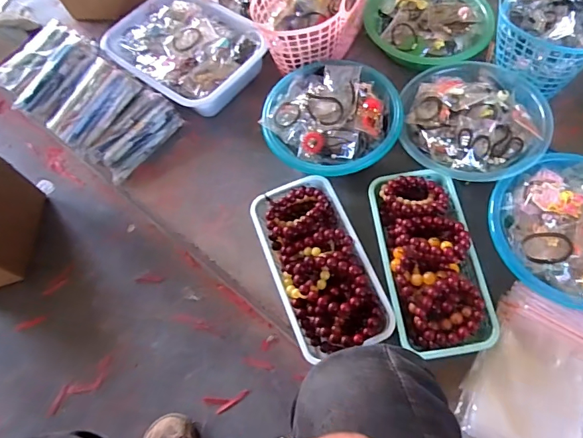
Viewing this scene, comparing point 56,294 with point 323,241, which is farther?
point 56,294

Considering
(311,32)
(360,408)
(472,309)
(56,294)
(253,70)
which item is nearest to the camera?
(360,408)

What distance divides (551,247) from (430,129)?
0.249 meters

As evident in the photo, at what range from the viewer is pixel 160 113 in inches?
30.27

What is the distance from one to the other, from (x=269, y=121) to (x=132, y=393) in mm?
538

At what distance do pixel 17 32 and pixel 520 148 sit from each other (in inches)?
40.48

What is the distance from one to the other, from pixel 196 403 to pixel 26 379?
0.290 m

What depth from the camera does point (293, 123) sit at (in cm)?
69.0

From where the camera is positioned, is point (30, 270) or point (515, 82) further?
point (30, 270)

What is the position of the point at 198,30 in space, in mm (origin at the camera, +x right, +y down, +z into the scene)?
(-169, -352, 805)

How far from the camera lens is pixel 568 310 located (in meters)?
0.552

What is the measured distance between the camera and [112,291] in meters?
0.872

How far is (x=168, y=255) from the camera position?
938mm

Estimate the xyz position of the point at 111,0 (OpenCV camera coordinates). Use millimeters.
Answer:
(-375, -465, 933)

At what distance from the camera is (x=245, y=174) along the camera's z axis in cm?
81.5

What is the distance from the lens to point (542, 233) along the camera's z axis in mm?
569

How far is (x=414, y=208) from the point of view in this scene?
23.66 inches

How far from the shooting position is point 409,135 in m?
0.681

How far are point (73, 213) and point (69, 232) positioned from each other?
0.146ft

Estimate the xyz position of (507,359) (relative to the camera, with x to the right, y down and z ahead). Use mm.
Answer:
(286, 183, 561)

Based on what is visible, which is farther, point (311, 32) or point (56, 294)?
point (56, 294)

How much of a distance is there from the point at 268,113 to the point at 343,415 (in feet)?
1.596

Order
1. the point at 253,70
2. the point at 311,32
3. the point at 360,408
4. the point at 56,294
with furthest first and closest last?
the point at 56,294 > the point at 253,70 > the point at 311,32 > the point at 360,408
